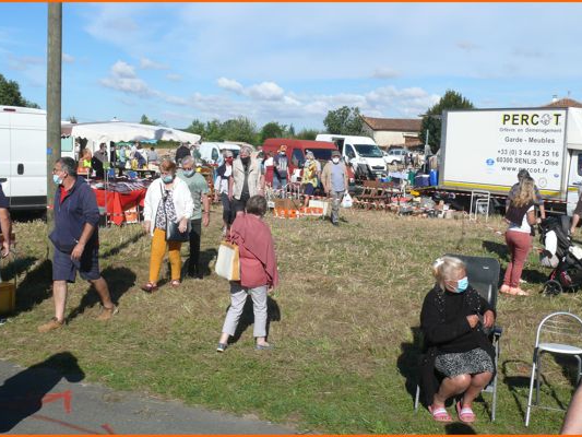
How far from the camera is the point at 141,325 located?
308 inches

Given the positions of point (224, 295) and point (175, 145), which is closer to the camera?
point (224, 295)

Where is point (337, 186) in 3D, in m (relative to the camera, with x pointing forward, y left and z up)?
(16.25, -1.12, 0.77)

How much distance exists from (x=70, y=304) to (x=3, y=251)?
51.6 inches

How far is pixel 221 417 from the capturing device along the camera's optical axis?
17.2ft

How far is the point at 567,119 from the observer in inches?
713

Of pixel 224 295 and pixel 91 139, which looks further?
pixel 91 139

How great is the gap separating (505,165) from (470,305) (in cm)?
1519

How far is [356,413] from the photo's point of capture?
5.37 metres

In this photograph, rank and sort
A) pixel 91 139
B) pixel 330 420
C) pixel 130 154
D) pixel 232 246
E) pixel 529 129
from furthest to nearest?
pixel 130 154 → pixel 91 139 → pixel 529 129 → pixel 232 246 → pixel 330 420

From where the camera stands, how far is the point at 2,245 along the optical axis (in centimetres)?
769

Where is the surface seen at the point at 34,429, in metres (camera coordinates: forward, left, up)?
(4.93, 1.85, -1.52)

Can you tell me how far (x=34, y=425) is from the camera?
4994 millimetres

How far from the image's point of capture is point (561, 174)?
18328 millimetres

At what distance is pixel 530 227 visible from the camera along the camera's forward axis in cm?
932

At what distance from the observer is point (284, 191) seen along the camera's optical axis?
839 inches

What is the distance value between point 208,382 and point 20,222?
34.2ft

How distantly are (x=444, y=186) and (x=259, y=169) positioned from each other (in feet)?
36.7

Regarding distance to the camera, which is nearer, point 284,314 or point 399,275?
point 284,314

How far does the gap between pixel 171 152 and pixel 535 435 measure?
4486cm

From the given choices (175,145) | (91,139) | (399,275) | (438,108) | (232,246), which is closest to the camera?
(232,246)

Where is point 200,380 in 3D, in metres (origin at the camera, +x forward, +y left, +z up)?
(6.03, 0.80, -1.43)

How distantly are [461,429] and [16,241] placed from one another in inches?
371
